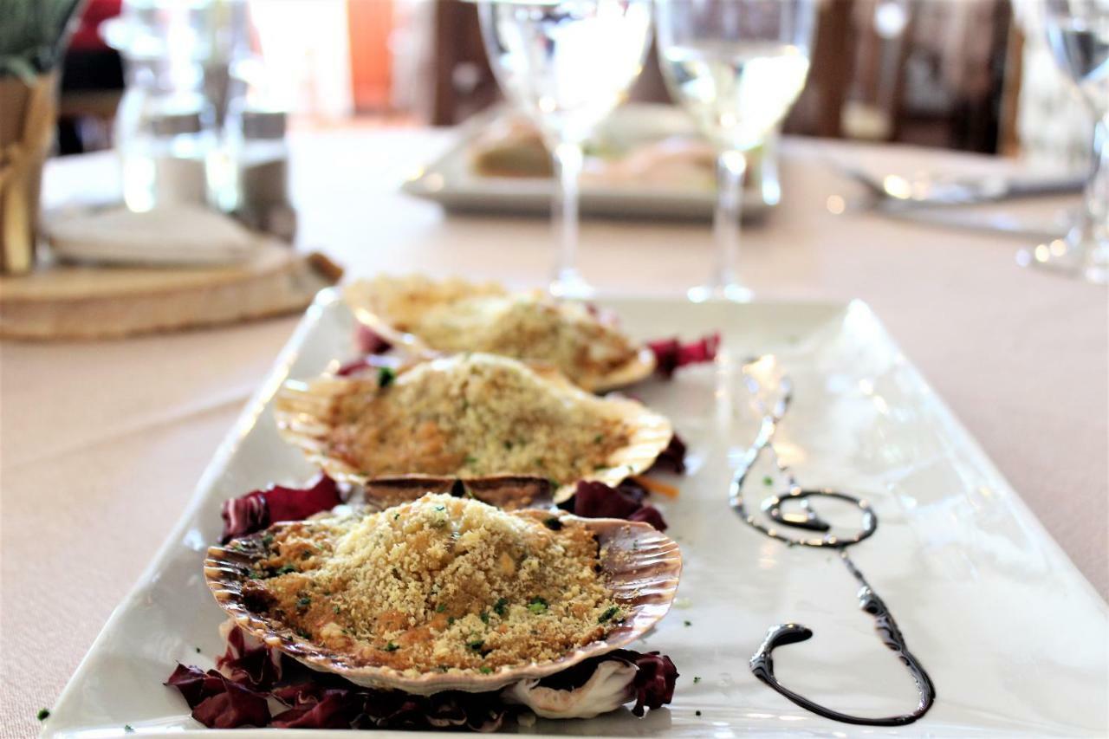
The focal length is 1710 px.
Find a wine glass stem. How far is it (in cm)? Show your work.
Pixel: (567, 213)
Edge pixels: (565, 291), (567, 141)
Size in pixels = √((567 - 565)² + (291 - 141)²) = 150 px
Physical size ≈ 7.1 cm
Depth = focal length · physical size / size in pixels = 1710 · 7.1 / 150 = 80.9 cm
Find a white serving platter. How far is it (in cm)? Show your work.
Pixel: (594, 197)
Edge pixels: (411, 177), (777, 180)
Size in pixels = √((777 - 411)² + (180 - 177)²) = 366 px
Physical size ≈ 21.7 cm
Depth = focal length · physical size / size in pixels = 1710 · 21.7 / 366 = 101.4 cm
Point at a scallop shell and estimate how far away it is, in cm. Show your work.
Pixel: (620, 564)
Edge pixels: (237, 624), (673, 593)
Size in pixels = √((673 - 237)² + (624 - 593)²) = 437 px
Physical size ≈ 11.4 cm
Depth = focal length · physical size / size in pixels = 1710 · 11.4 / 437 = 44.6 cm
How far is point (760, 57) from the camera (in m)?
0.742
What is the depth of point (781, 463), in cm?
58.6
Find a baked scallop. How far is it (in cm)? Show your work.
Pixel: (447, 591)
Edge pixels: (214, 593), (673, 591)
Size in pixels = √((673 - 214)² + (593 - 591)²) = 459 px
Physical size ≈ 11.9 cm
Depth = focal length · physical size / size in pixels = 1710 · 11.9 / 459 = 44.3 cm
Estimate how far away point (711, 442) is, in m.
0.607
